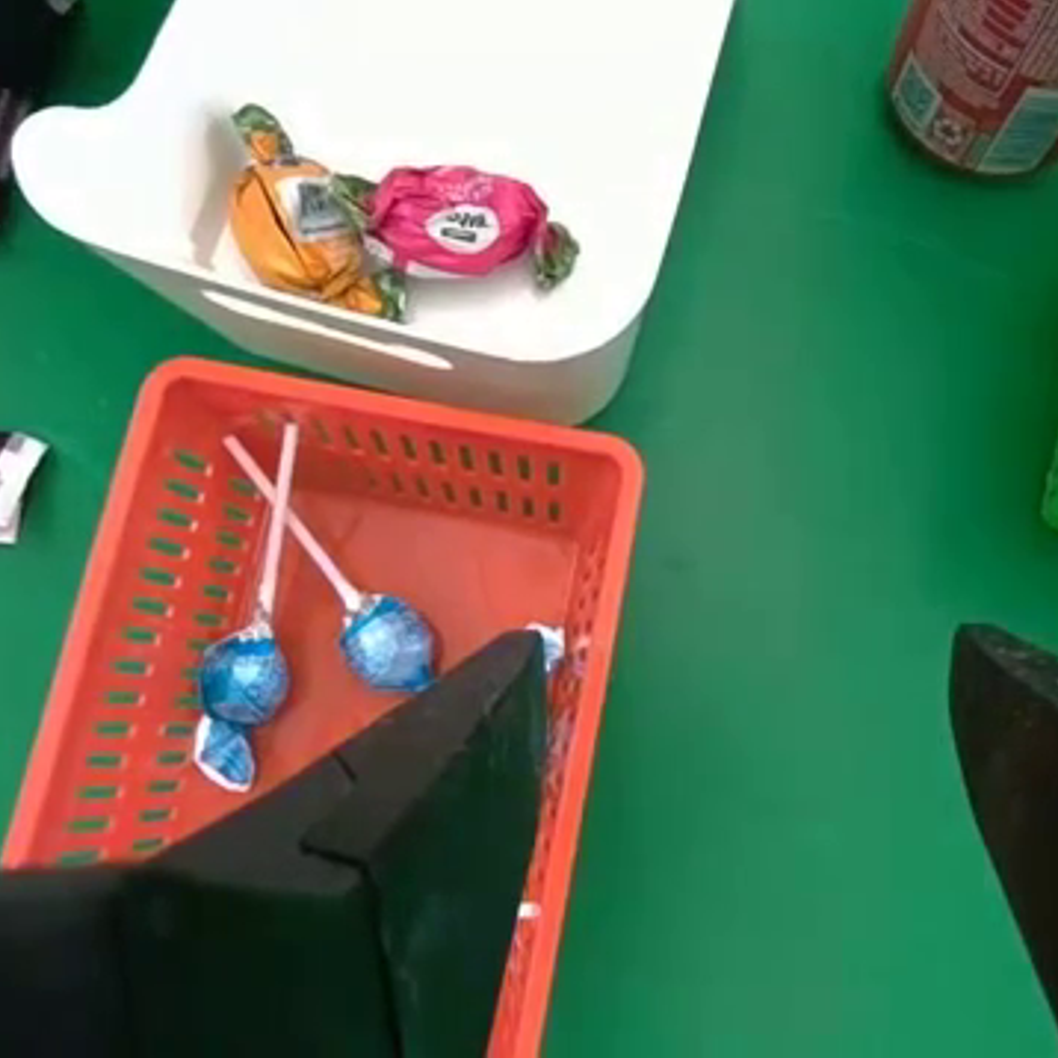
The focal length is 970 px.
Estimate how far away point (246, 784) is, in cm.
24.4
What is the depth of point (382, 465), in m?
0.24
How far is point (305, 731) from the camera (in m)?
0.25
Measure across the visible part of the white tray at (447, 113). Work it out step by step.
Physical size ~ 13.1 cm
Edge pixels: (31, 209), (678, 209)
Apparent size = 678 - 31 = 647 px
